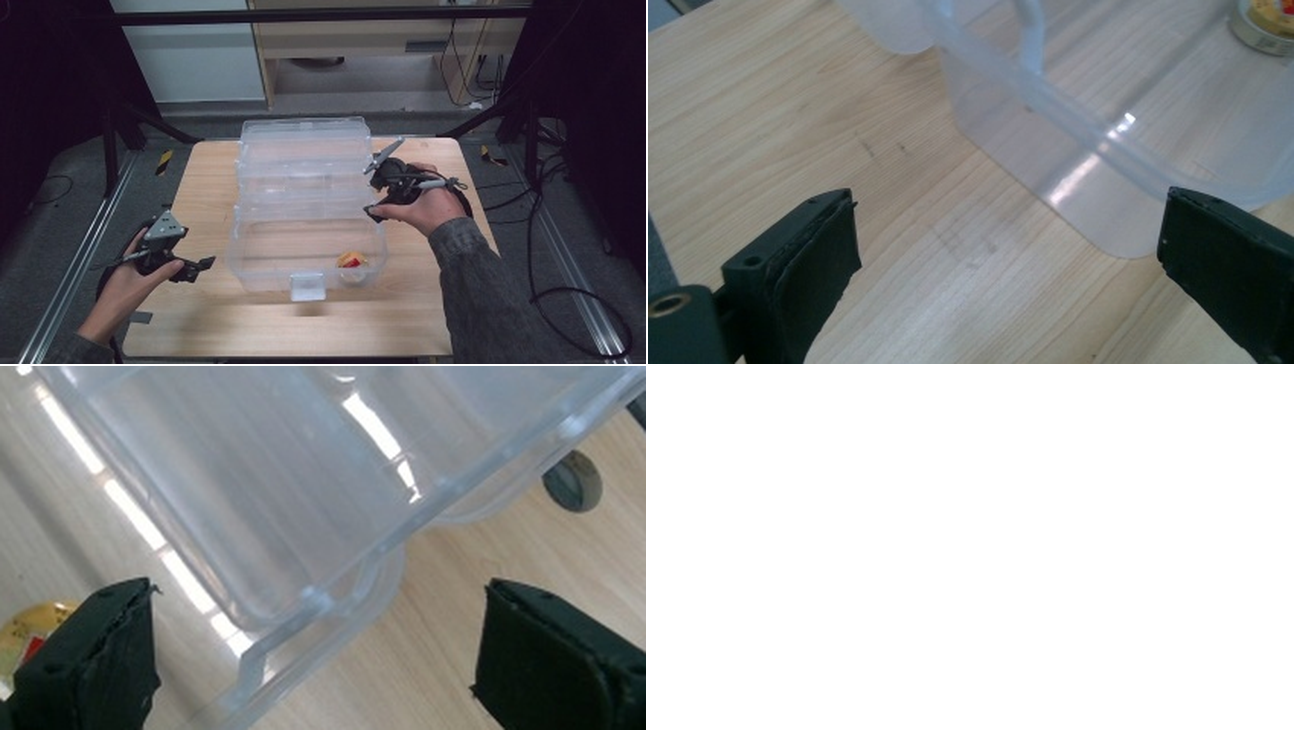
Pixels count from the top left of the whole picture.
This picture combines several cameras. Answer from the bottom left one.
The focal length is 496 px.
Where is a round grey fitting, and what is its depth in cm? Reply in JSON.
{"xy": [574, 480], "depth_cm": 35.0}
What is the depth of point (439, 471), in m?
0.328
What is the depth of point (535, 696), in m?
0.081
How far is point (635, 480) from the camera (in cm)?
36.2
